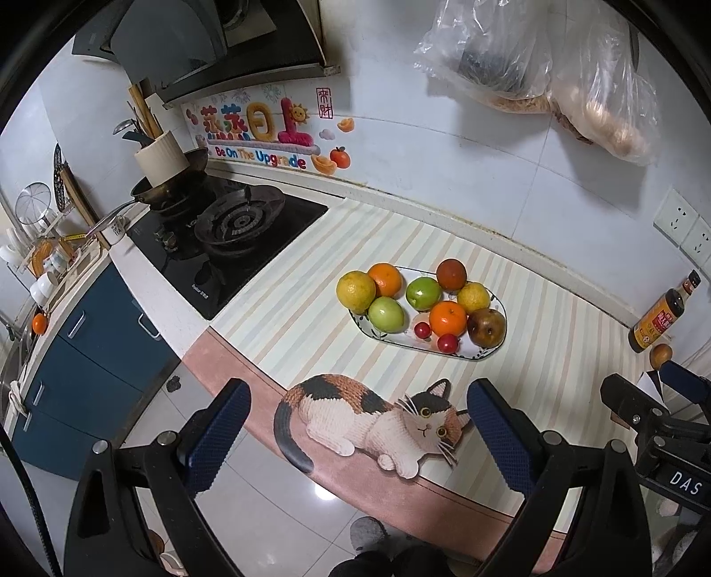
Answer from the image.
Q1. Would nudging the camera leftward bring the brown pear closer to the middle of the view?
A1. No

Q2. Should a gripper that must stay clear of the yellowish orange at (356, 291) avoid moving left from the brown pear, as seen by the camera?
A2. Yes

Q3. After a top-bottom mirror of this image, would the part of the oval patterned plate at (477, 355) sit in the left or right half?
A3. Right

